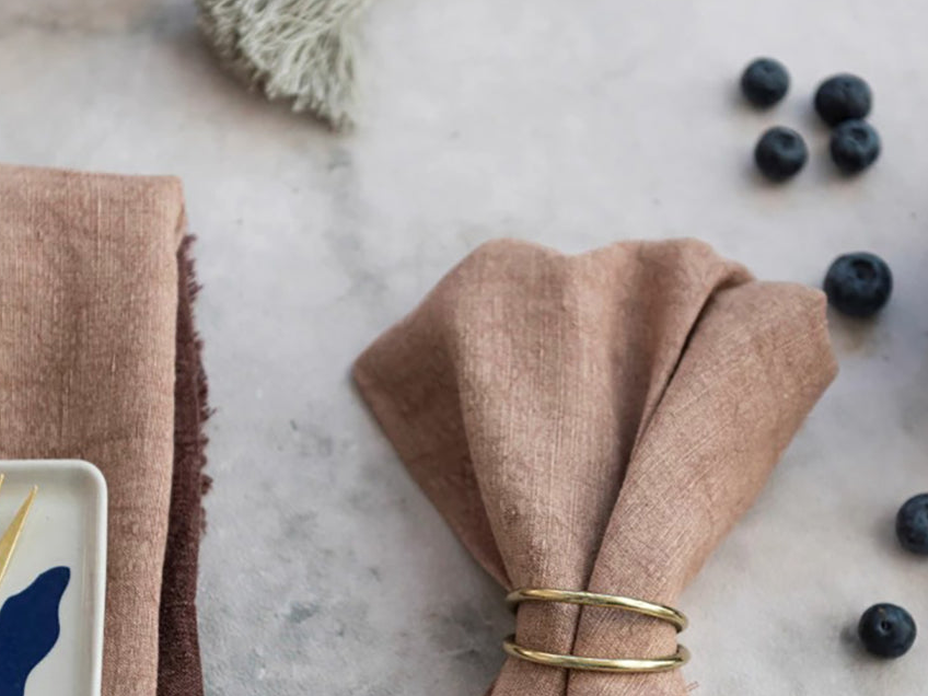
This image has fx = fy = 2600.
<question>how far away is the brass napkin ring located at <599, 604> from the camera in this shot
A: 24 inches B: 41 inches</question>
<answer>A</answer>
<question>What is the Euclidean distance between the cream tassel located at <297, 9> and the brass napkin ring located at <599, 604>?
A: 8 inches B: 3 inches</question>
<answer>A</answer>
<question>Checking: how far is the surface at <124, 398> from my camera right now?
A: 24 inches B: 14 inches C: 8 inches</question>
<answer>A</answer>
